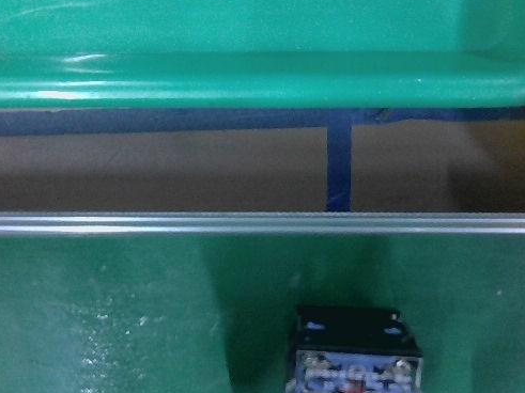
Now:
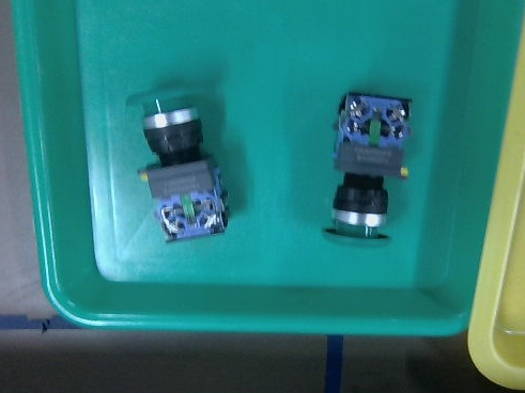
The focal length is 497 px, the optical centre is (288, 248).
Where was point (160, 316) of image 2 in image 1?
[64, 81]
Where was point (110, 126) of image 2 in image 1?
out of view
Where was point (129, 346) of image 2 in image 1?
[37, 161]
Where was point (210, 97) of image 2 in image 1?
out of view
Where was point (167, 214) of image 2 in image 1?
out of view
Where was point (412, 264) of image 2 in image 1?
[456, 11]
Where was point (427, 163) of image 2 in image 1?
out of view
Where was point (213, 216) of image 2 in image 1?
out of view
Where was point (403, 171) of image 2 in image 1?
out of view
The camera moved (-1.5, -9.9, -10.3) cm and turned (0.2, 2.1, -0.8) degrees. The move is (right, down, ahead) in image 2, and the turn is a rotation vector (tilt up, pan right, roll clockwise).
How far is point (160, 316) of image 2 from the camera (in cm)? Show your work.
In image 1: (64, 81)
Lens distortion: small
Without the rotation = (64, 81) rotated by (-0.2, -2.1, 0.8) degrees = (44, 77)
Disparity in y = 77 - 316 = -239 px
Pixels from centre = 77 - 248 = -171 px
Depth = (focal length * move down - pixels from centre * move ahead) / disparity = (497 * (-9.9) - (-171) * (-10.3)) / (-239) = (-4920.3 - 1761.3) / (-239) = -6681.6 / (-239) = 28.0 cm
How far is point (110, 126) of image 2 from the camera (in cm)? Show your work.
In image 1: out of view, so can't triangulate
Depth: about 27.3 cm
